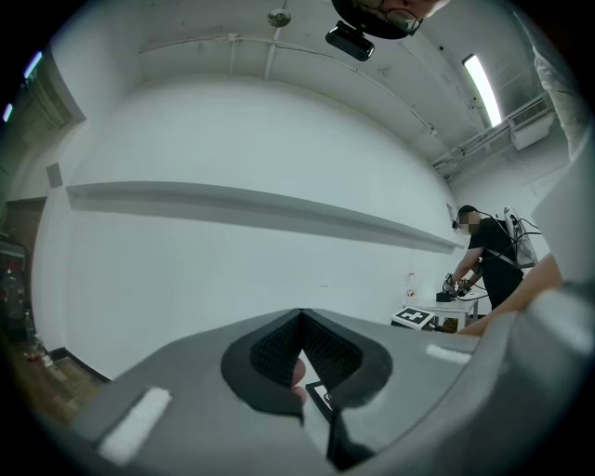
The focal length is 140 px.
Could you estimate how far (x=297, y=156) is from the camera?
2.669 ft

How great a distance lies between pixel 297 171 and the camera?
0.78m

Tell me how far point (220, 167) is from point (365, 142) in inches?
51.48

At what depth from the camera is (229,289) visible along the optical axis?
0.67 meters

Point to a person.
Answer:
(490,257)

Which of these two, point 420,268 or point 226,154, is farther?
point 420,268

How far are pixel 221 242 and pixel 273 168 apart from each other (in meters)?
0.50

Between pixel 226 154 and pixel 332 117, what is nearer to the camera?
pixel 226 154

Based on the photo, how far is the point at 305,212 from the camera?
89.9cm

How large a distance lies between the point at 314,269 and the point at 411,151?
7.808ft

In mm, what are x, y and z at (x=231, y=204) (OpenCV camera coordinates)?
(-395, -201, 766)

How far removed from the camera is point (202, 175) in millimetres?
596

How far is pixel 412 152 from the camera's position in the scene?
162.6 centimetres

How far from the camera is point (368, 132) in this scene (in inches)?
48.83

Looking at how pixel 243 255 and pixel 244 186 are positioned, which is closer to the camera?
pixel 244 186

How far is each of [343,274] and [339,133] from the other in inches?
46.28

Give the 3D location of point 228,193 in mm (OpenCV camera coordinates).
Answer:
(-380, -238, 686)

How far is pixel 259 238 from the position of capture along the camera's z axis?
0.78 meters
